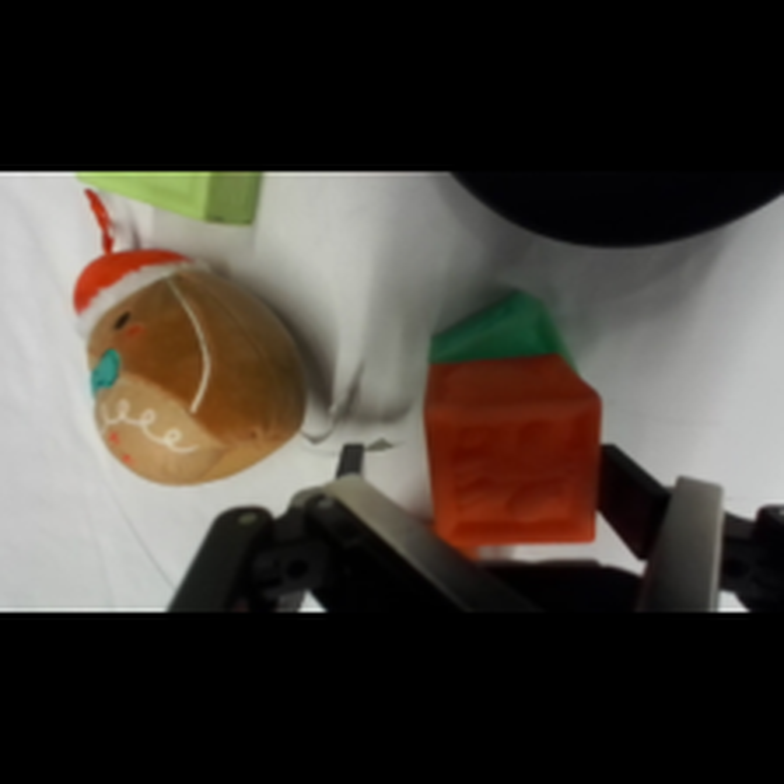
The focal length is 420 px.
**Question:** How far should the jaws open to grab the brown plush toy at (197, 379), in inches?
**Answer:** Around 4.4 inches.

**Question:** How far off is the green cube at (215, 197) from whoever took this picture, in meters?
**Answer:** Around 0.179 meters.

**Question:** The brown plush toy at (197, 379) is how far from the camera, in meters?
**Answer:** Around 0.163 meters.

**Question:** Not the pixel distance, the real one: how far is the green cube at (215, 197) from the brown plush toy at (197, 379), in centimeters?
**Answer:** Around 8.0 centimeters.

